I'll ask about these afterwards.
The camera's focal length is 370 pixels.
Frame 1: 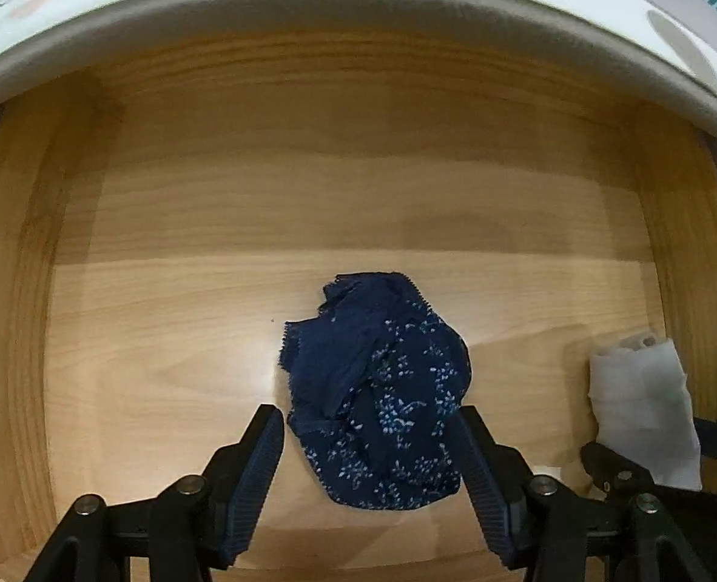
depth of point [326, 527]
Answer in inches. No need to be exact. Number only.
6
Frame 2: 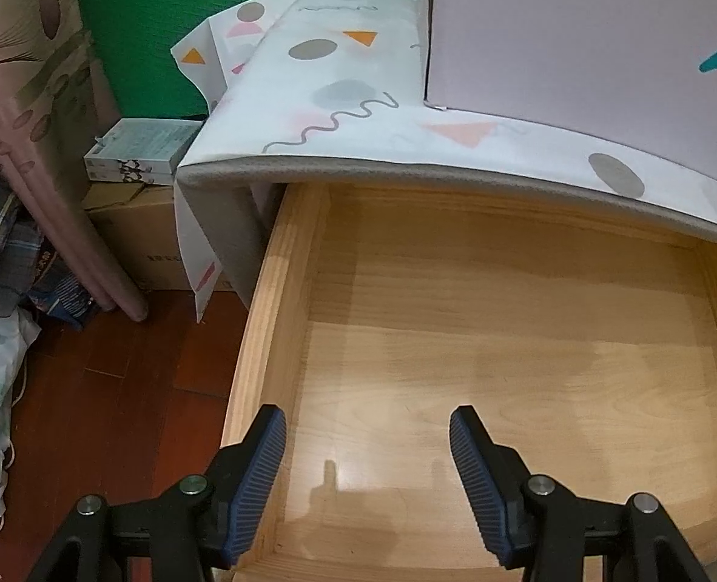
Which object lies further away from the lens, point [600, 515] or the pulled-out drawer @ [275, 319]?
pulled-out drawer @ [275, 319]
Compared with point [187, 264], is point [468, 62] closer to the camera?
yes
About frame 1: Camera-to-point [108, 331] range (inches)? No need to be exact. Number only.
6
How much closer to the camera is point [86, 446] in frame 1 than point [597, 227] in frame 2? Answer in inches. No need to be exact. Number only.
6
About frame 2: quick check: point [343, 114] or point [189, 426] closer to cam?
point [343, 114]
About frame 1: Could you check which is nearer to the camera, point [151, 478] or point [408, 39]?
point [151, 478]
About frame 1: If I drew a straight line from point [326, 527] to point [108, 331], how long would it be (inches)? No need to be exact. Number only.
6
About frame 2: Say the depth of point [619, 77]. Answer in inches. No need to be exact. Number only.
5
